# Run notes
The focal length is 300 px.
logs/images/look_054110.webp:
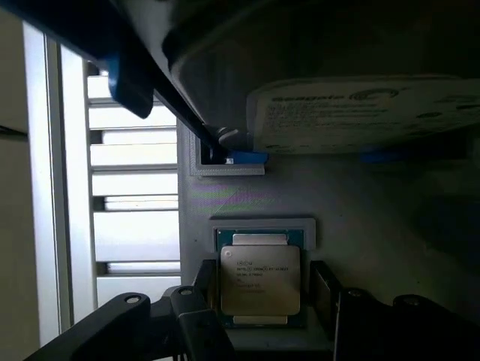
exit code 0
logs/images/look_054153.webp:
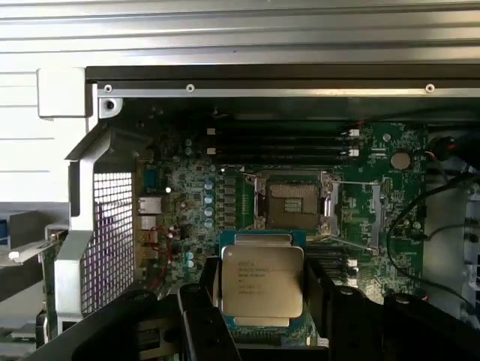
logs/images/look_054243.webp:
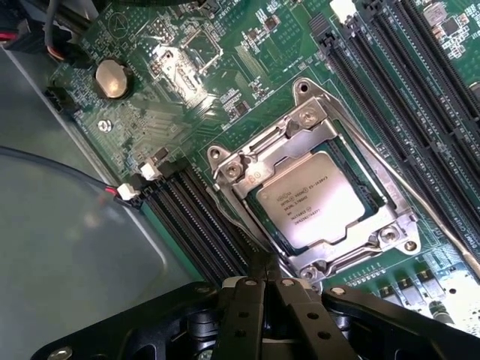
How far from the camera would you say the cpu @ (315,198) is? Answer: ~14.7 centimeters
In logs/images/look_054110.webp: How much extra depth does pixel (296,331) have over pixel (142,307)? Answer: ~6.1 centimeters
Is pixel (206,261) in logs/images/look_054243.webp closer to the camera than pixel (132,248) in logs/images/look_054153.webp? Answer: yep
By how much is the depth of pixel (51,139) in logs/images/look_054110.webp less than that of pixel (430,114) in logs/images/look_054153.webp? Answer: 10.8 centimeters
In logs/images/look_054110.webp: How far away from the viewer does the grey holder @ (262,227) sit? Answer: ~15.3 centimeters
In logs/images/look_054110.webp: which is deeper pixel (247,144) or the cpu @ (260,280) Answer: the cpu @ (260,280)
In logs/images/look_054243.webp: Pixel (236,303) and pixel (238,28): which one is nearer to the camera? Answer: pixel (236,303)
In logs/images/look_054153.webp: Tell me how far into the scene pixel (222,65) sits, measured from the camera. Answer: ~17.2 centimeters
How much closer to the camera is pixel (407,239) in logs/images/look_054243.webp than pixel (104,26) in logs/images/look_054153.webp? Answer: 18.7 centimeters
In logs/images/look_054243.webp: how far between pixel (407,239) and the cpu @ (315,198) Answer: ~5.0 centimeters
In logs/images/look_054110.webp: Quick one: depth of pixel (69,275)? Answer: ~17.4 centimeters
